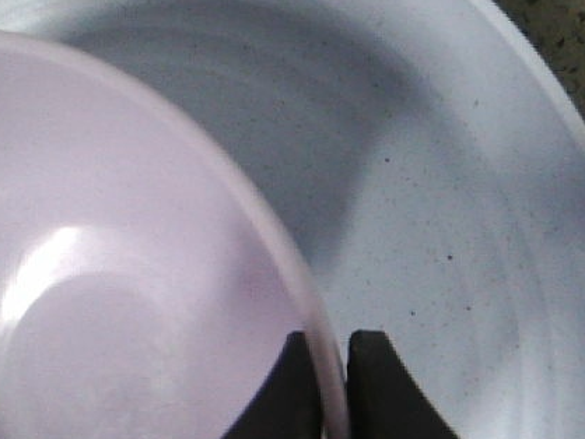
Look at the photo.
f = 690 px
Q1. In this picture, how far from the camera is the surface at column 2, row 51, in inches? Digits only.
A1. 4.4

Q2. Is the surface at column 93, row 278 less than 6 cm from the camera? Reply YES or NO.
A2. NO

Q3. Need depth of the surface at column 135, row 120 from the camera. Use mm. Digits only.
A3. 121

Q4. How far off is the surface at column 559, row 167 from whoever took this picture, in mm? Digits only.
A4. 127

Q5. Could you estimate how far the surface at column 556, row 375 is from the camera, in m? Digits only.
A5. 0.130

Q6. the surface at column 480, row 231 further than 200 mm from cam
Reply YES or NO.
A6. NO

